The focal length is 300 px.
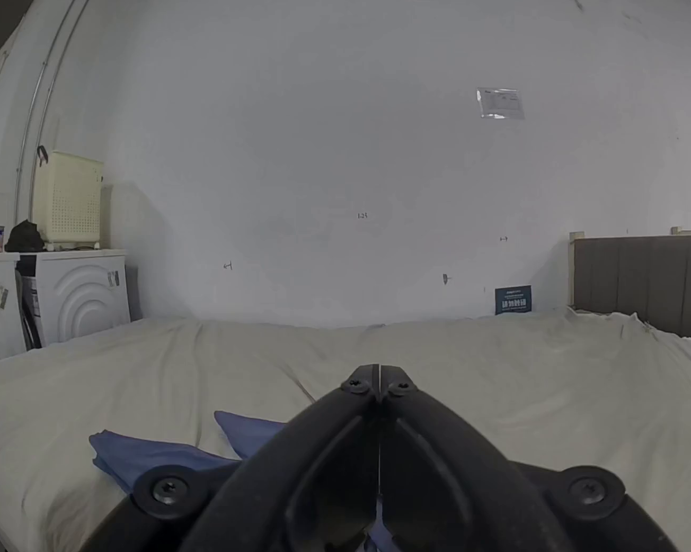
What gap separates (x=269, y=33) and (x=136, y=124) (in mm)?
957

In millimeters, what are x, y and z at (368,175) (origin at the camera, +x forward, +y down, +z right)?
(1224, -423, 92)

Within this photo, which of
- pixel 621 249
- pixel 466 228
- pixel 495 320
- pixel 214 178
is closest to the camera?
pixel 621 249

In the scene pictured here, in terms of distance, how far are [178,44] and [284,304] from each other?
167.6 centimetres

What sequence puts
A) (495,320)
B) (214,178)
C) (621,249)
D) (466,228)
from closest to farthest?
(621,249) < (495,320) < (466,228) < (214,178)

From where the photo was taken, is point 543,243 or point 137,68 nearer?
point 543,243

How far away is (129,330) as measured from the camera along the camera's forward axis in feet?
3.51

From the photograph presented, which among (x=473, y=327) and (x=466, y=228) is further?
(x=466, y=228)

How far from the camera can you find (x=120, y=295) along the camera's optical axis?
1279mm

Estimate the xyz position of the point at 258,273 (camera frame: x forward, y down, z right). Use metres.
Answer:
(1.334, -0.004, -0.391)

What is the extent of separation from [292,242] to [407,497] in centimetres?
126.2

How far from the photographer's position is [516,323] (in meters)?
0.98

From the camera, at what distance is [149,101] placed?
1354 mm

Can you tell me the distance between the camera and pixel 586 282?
93.0 centimetres

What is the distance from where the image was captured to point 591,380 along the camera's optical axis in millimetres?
476

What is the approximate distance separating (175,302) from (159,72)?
1366 millimetres

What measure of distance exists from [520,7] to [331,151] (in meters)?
1.39

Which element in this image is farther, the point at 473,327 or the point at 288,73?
the point at 288,73

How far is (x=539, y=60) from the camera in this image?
1.04 meters

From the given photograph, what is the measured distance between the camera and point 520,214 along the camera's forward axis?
3.766 ft

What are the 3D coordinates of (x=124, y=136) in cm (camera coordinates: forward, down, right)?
(140.7, -78.5, -139.5)

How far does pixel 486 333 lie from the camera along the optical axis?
93.4 cm

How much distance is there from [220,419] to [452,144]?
1.27 metres
